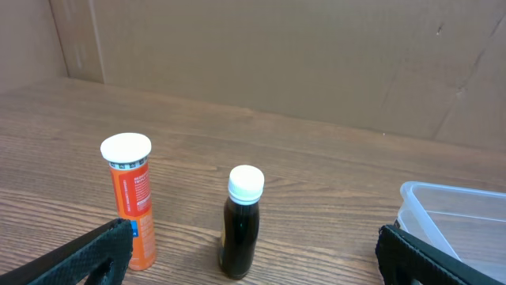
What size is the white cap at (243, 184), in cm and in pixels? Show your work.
Physical size ≈ 2.8 cm
Edges: (228, 184), (263, 184)
Size in pixels = 263 - 228 = 35 px
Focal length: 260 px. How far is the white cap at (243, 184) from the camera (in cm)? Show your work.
Depth = focal length * physical size / size in pixels = 260 * 2.8 / 35 = 20.8 cm
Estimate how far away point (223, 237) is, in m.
0.23
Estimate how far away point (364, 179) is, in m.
0.43
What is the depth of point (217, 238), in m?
0.29
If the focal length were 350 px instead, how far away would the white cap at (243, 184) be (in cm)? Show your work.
Depth = focal length * physical size / size in pixels = 350 * 2.8 / 35 = 28.0 cm
